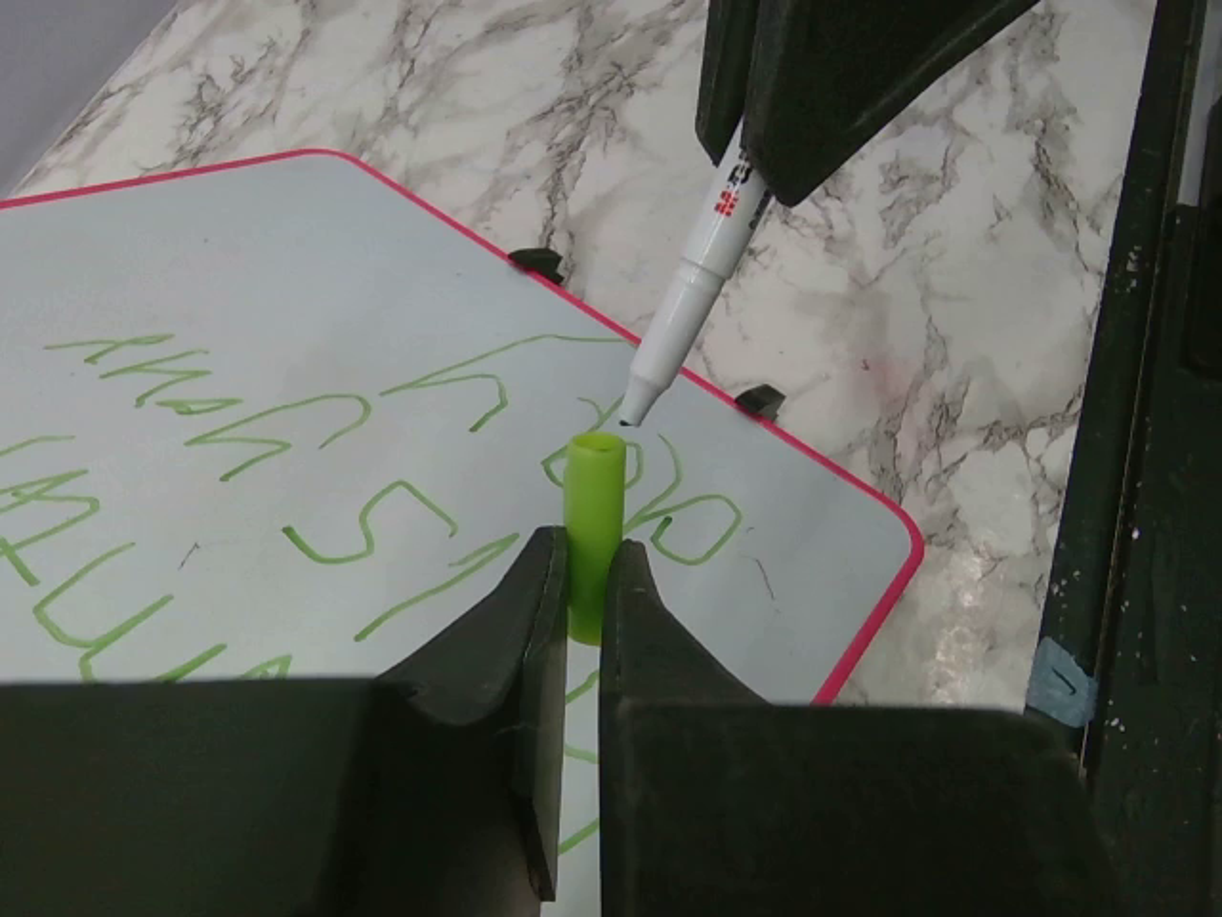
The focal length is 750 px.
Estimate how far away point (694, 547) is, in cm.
28.9
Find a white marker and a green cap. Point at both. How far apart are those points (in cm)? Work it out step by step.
White marker: pixel (684, 287), depth ≈ 12.2 cm
Green cap: pixel (594, 488), depth ≈ 13.6 cm
Offset across the image ≈ 3.6 cm
Depth offset = 13.6 - 12.2 = 1.4 cm
Straight-line distance = sqrt(offset across the image^2 + depth offset^2) = sqrt(3.6^2 + 1.4^2) = 3.9 cm
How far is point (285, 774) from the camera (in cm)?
3.4
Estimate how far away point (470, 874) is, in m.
0.068
